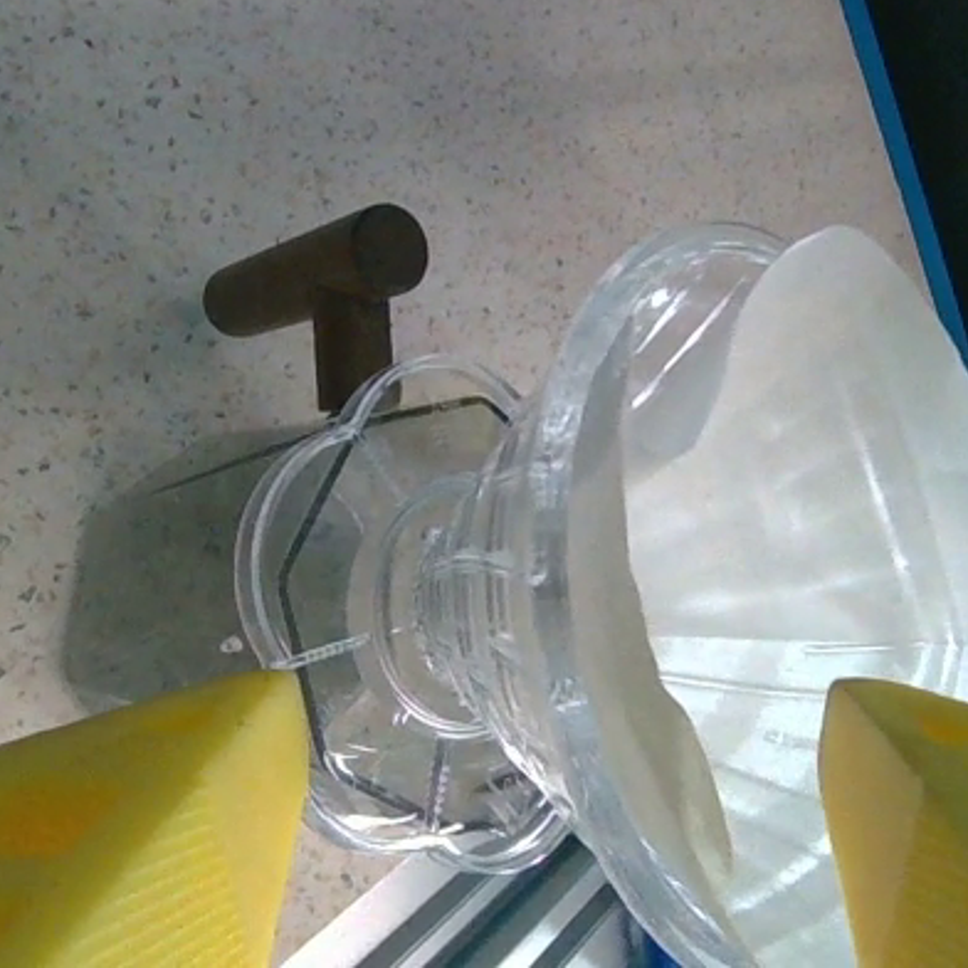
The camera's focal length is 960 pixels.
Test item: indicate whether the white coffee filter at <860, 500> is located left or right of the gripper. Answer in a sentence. In the photo, the white coffee filter at <860, 500> is found to the right of the gripper.
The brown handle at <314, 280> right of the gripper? no
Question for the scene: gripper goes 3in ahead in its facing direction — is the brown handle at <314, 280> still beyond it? yes
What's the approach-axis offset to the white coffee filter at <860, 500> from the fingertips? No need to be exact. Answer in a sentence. The white coffee filter at <860, 500> lies ahead of the gripper tips, along the gripper axis, by 0.07m.
